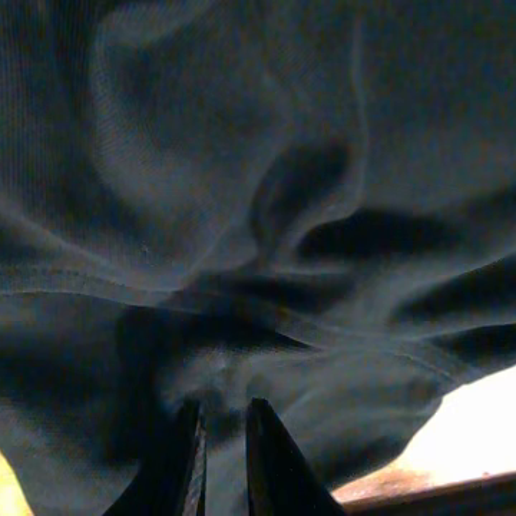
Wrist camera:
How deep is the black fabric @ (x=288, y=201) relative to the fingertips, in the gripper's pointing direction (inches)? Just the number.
2.0
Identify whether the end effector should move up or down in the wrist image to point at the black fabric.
up
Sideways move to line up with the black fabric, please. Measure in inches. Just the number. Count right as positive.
+0.7
